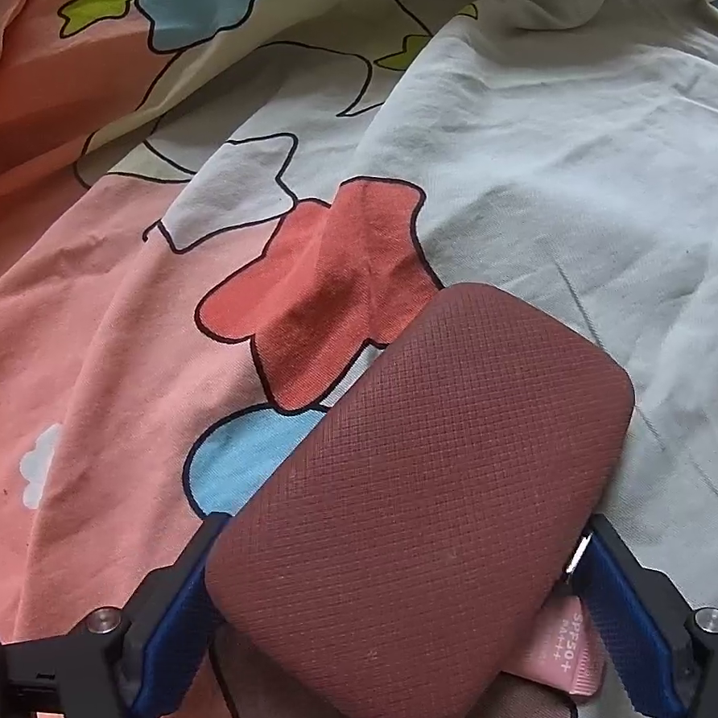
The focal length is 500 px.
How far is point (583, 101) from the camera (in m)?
0.18
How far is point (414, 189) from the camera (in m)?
0.15
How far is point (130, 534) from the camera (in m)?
0.11
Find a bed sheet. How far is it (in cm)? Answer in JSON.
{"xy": [257, 118], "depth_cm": 17.1}
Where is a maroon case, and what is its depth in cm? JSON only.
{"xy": [409, 540], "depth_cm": 9.4}
